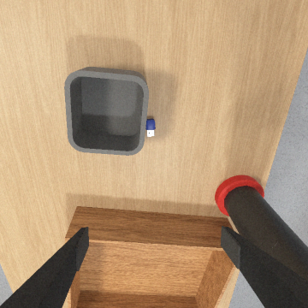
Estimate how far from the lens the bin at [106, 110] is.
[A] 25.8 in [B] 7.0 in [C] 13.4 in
C
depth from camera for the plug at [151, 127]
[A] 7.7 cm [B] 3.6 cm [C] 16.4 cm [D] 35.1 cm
D
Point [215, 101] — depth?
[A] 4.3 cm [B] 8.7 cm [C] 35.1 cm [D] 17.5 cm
C
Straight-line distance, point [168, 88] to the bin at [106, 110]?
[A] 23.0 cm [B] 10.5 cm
B
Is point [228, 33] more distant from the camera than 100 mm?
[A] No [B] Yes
B
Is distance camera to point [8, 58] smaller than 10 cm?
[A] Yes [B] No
B
